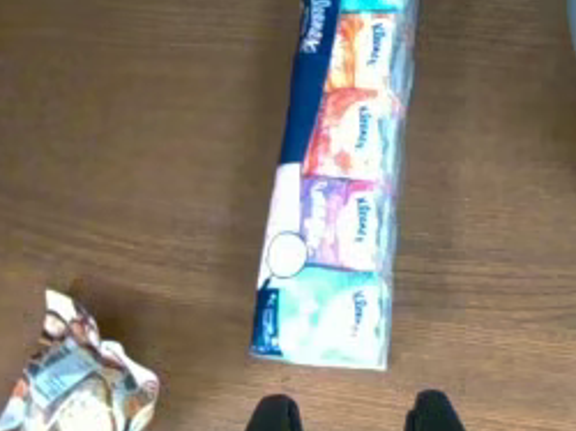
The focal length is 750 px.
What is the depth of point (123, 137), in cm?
53.9
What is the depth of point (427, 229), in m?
0.49
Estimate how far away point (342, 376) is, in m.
0.47
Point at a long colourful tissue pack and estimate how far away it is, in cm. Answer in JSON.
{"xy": [323, 307], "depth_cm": 42.1}
